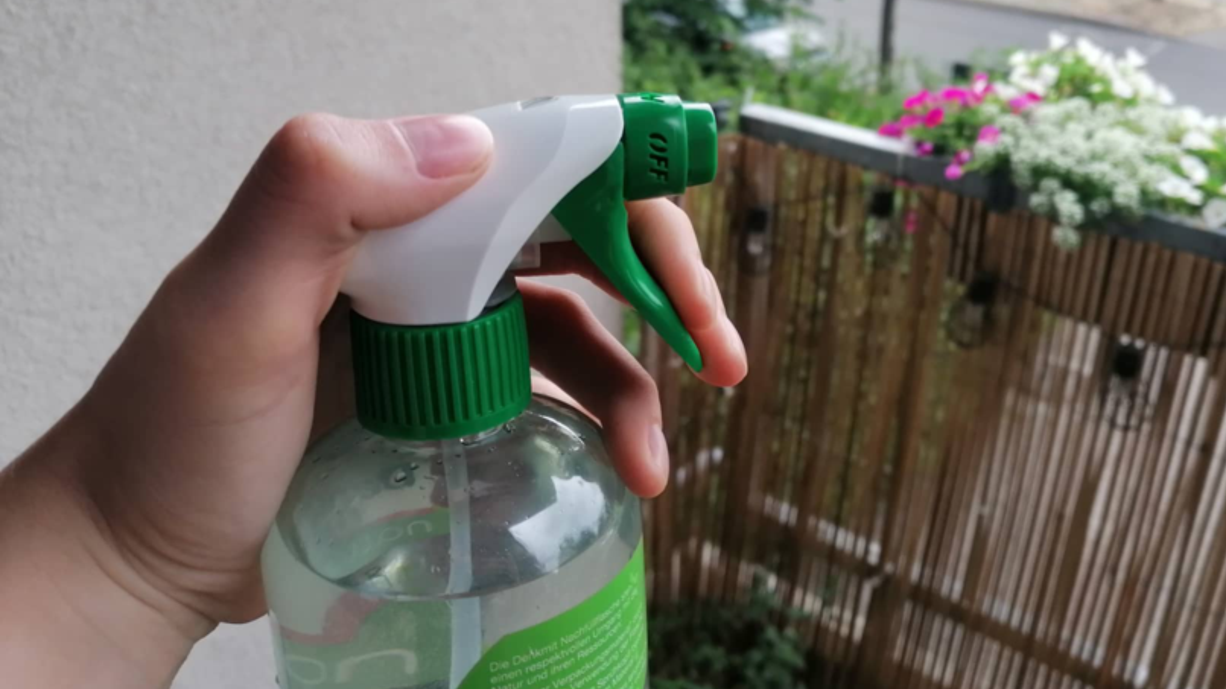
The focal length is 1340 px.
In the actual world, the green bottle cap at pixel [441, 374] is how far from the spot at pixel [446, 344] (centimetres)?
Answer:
0.6 centimetres.
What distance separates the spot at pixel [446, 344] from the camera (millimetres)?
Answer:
267 millimetres.
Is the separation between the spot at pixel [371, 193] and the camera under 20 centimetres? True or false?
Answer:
False.
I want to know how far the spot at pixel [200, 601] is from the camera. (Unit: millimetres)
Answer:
303 millimetres.
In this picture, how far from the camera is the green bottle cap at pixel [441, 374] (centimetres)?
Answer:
26.8 centimetres.
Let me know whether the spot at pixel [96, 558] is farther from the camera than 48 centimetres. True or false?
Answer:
False.
